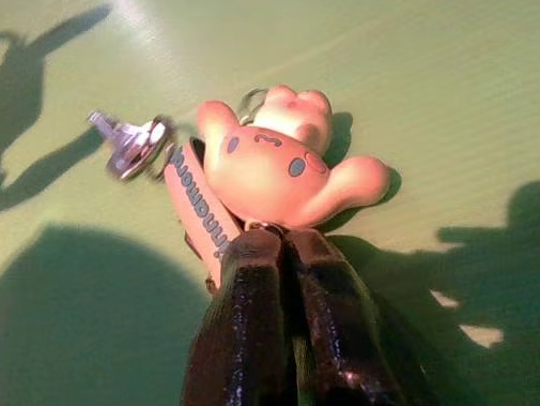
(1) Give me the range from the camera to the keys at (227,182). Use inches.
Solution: Roughly 4.6 inches from the viewpoint.
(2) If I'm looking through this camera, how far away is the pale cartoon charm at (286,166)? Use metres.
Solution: Roughly 0.111 metres.
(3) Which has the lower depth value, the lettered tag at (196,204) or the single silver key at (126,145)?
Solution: That's the lettered tag.
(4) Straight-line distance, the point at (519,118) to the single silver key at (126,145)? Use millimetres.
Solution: The distance is about 136 millimetres.
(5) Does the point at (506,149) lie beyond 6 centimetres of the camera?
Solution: Yes.
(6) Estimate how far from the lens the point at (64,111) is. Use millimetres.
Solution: The depth is 224 millimetres.
